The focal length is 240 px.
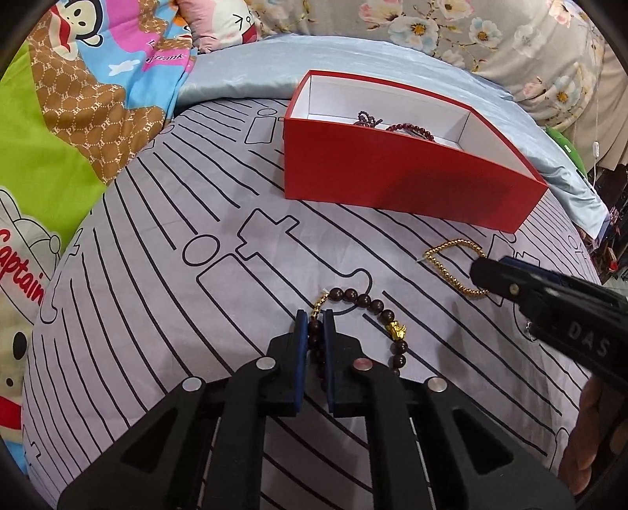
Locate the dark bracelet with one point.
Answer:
(377,310)

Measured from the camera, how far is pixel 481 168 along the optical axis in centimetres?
13.2

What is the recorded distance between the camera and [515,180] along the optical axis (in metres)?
0.132

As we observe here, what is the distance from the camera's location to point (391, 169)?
0.148 m

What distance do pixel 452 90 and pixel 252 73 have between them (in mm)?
467

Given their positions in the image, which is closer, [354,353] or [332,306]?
[354,353]

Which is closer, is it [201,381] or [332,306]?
[201,381]

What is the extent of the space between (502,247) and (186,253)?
25.4 centimetres

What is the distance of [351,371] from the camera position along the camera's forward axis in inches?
3.00

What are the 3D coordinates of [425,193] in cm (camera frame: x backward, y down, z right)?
(-16.1, -4.5, 8.2)

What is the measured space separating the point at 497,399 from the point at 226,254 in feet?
0.659

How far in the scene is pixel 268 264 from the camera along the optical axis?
0.145 metres

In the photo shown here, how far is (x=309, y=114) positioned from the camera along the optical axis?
27.9 cm

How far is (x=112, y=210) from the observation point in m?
0.161

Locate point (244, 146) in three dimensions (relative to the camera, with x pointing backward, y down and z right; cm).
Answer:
(-22.2, -11.0, -7.1)

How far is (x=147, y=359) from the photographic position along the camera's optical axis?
0.102 metres

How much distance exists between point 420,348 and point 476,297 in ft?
0.201
